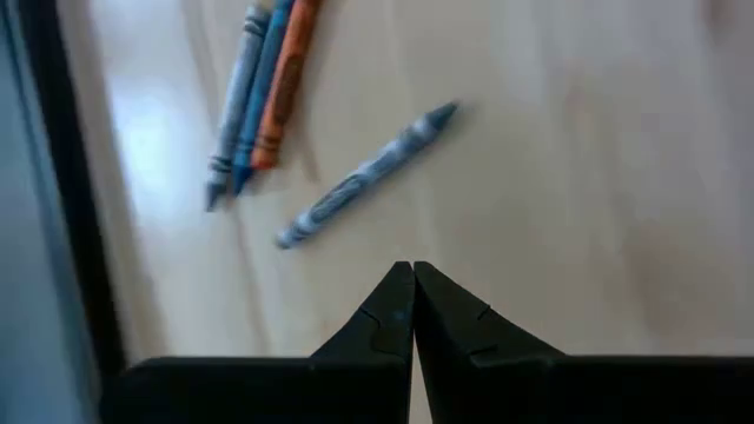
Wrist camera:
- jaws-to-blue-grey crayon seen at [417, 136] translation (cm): right by 0.4, then up by 3.5, then forward by 4.4
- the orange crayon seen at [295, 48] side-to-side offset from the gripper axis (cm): left by 4.4
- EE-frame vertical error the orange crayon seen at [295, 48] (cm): up by 6.6
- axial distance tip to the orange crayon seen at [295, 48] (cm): 7.0
